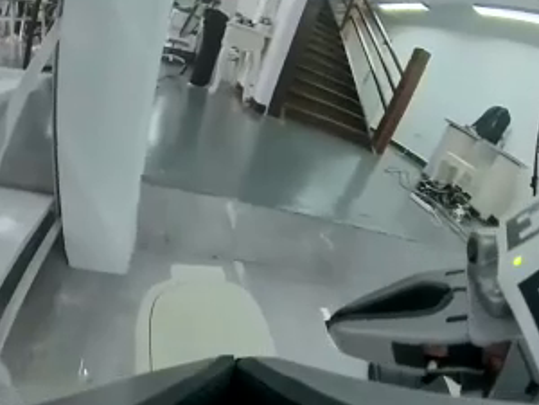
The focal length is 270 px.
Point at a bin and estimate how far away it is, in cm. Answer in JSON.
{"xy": [193, 321], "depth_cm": 41.1}
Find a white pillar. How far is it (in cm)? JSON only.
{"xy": [150, 44], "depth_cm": 53.1}
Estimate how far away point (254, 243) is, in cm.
111.3
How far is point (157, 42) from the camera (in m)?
0.537
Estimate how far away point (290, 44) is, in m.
2.273
